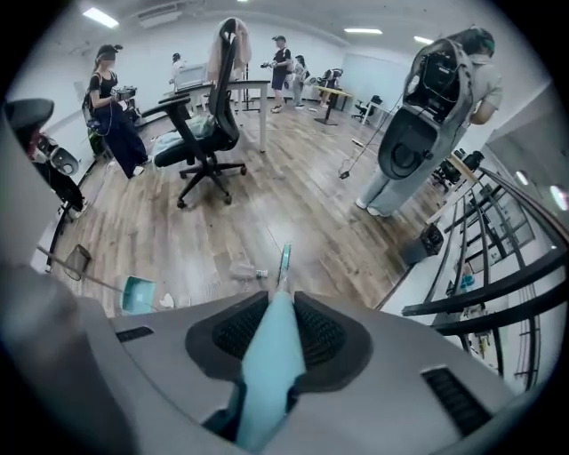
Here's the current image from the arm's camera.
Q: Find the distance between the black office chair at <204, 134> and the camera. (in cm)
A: about 66.4 cm
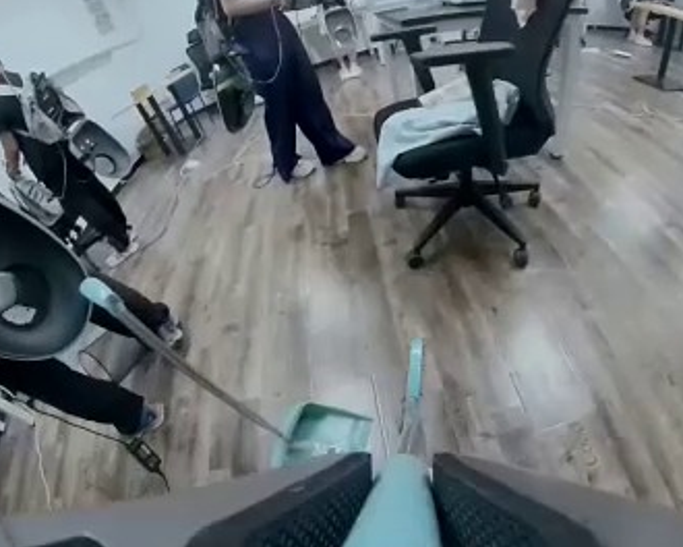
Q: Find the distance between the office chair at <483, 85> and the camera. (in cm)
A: about 64.8 cm
